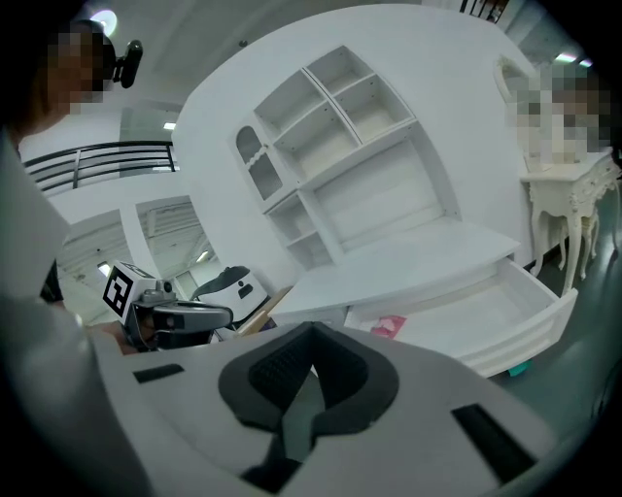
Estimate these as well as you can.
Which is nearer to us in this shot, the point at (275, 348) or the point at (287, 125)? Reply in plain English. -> For the point at (275, 348) versus the point at (287, 125), closer to the camera is the point at (275, 348).
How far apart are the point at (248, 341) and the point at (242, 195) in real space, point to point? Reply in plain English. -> Taking depth into account, the point at (248, 341) and the point at (242, 195) are 1.478 m apart.
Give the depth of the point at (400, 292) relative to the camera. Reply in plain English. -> Measured from the camera, the point at (400, 292) is 0.385 m away.
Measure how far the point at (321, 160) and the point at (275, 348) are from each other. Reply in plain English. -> Going straight from the point at (321, 160) to the point at (275, 348) covers 1.062 m.
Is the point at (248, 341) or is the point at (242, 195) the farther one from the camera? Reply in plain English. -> Depth comparison of the point at (248, 341) and the point at (242, 195): the farther is the point at (242, 195).
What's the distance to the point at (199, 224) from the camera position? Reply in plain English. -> Seen from the camera, the point at (199, 224) lies at a depth of 3.108 m.
